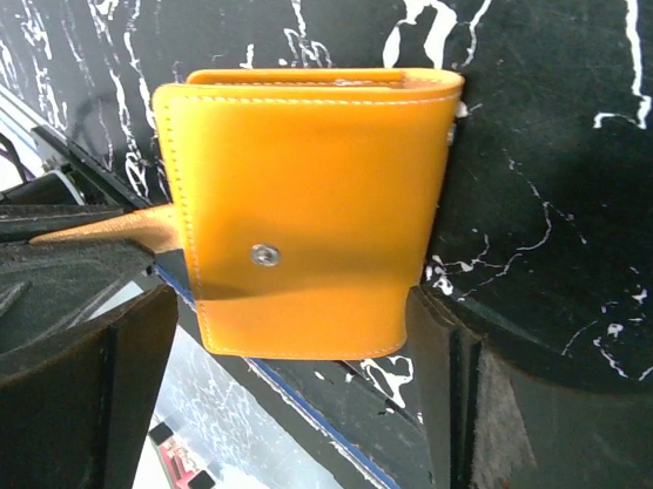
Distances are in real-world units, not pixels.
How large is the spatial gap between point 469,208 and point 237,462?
1.540ft

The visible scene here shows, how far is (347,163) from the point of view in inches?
4.76

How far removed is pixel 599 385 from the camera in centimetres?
6.2

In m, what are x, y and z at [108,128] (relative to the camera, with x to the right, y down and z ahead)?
(-0.151, -0.080, 0.313)

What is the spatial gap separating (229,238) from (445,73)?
75 mm

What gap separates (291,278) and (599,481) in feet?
0.330

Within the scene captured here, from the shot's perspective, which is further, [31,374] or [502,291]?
[502,291]

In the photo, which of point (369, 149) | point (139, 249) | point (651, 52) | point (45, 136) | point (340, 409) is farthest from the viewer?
point (45, 136)

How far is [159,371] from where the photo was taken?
130 millimetres

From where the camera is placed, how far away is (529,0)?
0.104 m

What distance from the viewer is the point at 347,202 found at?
12.9 cm

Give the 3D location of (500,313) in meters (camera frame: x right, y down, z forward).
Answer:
(0.057, 0.022, 0.151)

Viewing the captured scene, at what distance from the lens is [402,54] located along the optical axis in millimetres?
132

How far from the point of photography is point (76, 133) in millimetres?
364

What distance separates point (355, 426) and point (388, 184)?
0.600ft

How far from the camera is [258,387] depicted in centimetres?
33.2

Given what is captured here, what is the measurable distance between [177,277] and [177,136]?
0.849 feet

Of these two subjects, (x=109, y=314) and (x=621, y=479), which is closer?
(x=621, y=479)

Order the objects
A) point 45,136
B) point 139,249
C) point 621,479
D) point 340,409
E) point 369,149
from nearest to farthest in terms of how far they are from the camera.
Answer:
point 621,479 → point 369,149 → point 139,249 → point 340,409 → point 45,136

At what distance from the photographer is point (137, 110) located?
268 mm

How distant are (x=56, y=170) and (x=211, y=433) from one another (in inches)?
13.02

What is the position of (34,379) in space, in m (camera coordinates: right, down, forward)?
(-0.046, 0.021, 0.071)

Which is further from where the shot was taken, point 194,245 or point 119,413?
point 194,245
